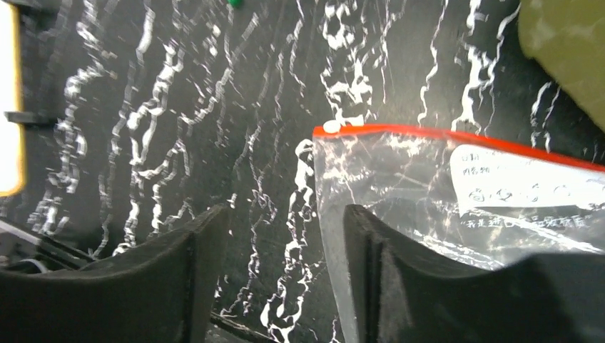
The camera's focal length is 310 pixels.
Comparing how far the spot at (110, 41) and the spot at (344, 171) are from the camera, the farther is the spot at (110, 41).
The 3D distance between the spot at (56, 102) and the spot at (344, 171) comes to 38 cm.
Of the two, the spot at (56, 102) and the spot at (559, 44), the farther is the spot at (56, 102).
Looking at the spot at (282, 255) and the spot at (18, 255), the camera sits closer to the spot at (282, 255).
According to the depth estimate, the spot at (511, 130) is 26 cm from the camera.
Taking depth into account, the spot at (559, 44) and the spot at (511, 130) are 8 cm apart.
